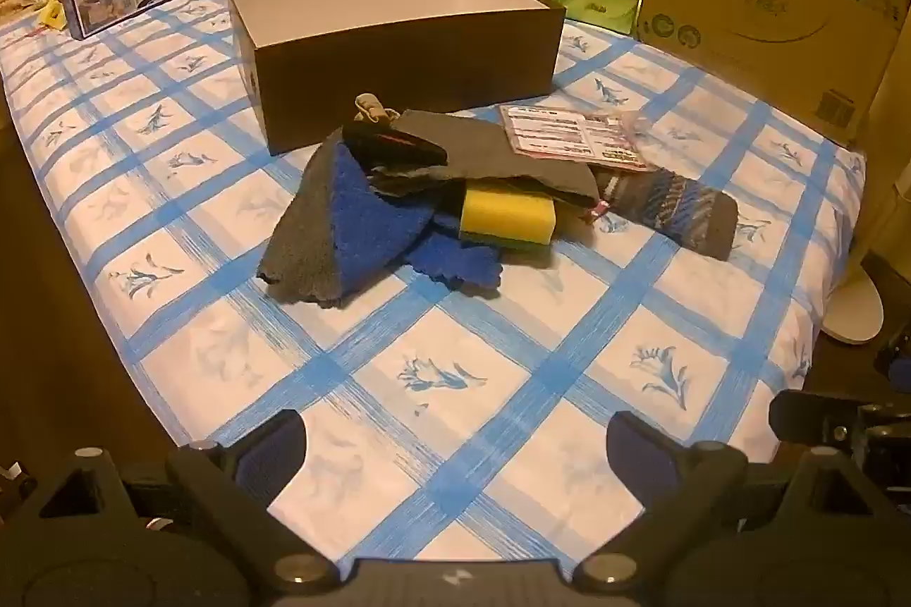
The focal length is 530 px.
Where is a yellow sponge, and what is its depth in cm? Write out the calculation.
Pixel: (508, 215)
Edges: (462, 208), (556, 223)
Span in the image = √((556 - 462)² + (223 - 208)²) = 95 px
Physical span ≈ 7.2 cm
Depth = focal length · physical span / span in the image = 530 · 7.2 / 95 = 40.2 cm
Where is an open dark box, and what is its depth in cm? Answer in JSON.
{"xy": [402, 53], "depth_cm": 47.2}
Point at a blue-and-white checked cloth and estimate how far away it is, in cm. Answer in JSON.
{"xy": [472, 377], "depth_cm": 35.0}
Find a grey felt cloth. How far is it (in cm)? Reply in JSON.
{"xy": [500, 151], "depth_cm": 44.2}
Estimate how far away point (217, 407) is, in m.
0.317
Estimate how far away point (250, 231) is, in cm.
42.2
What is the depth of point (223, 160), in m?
0.483
